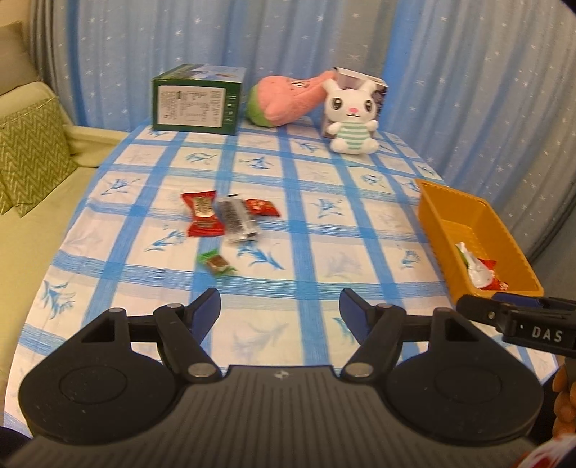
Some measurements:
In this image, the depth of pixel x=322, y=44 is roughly 73 cm.
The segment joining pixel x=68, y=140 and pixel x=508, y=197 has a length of 206 cm.
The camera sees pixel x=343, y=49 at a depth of 68 cm.
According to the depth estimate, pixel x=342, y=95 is 56 cm from the camera.
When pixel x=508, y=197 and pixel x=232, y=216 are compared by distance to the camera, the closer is pixel x=232, y=216.
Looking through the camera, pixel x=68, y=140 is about 90 cm away.
